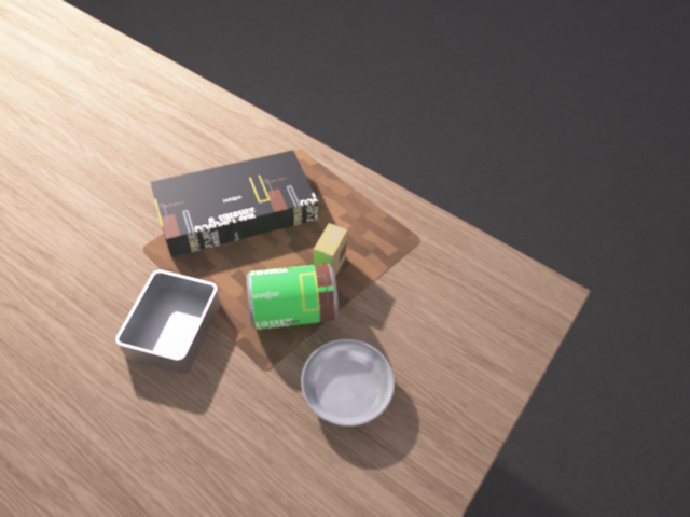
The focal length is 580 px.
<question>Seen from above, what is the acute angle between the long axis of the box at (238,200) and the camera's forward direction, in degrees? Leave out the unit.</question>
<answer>65</answer>
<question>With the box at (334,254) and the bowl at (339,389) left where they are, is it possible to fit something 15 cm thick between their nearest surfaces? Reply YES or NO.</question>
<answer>NO</answer>
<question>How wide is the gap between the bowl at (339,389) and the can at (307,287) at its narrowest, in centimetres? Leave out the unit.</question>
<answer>3</answer>
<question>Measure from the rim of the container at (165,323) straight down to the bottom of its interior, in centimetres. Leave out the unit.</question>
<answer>4</answer>
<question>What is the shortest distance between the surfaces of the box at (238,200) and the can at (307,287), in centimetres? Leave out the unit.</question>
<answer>9</answer>
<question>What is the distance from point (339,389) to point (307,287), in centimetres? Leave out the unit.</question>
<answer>13</answer>
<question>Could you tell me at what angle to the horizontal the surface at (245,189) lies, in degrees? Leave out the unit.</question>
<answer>0</answer>
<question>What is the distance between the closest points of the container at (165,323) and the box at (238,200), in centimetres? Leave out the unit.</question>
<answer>5</answer>
